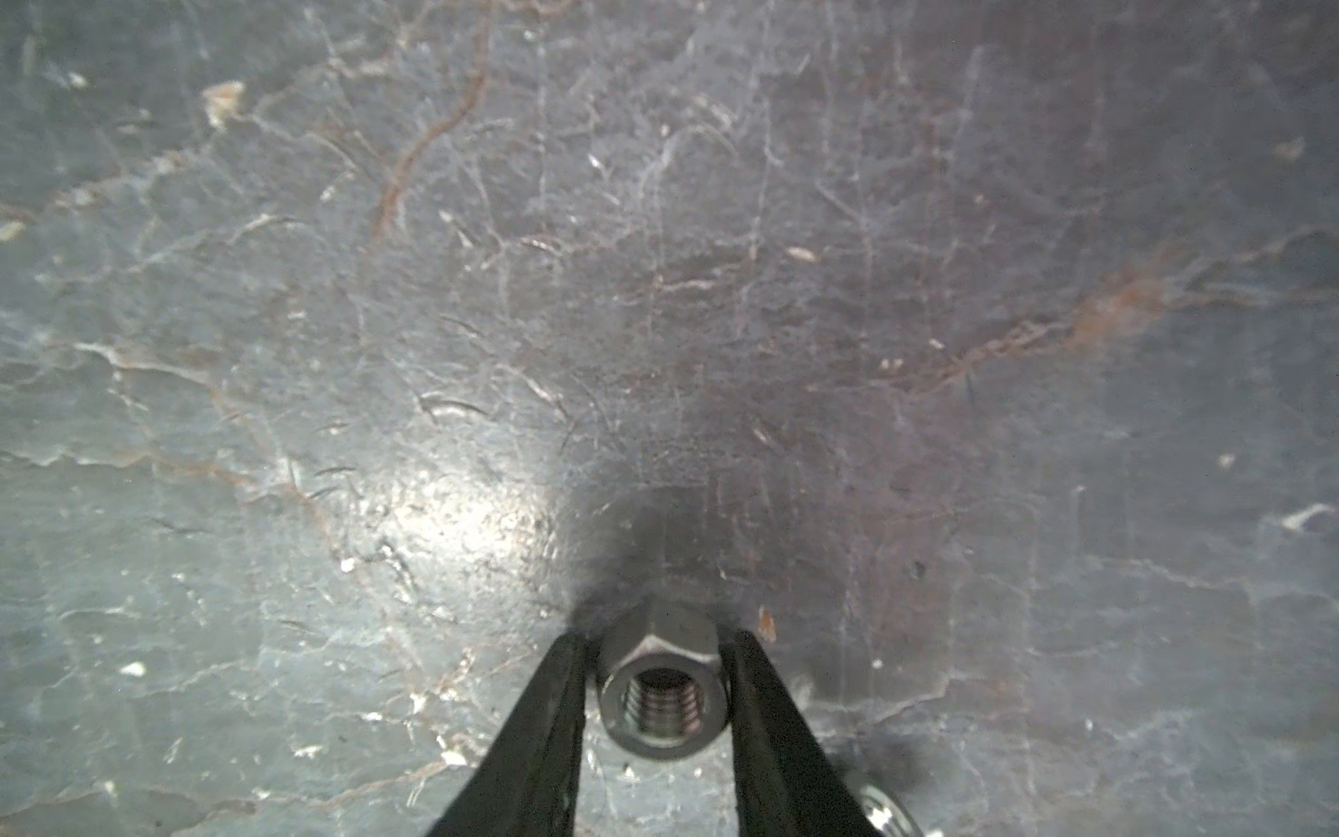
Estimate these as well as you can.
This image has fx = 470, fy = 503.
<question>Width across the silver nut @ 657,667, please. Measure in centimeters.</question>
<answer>2.3 centimeters.</answer>
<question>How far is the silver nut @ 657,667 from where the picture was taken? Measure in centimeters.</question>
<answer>8.6 centimeters.</answer>
